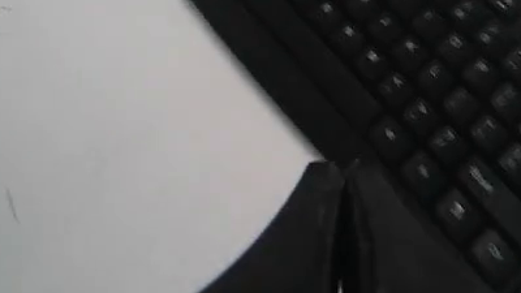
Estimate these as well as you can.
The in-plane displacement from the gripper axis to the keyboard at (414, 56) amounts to 4 centimeters to the right and 4 centimeters down.
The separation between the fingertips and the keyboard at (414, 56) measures 22 centimeters.
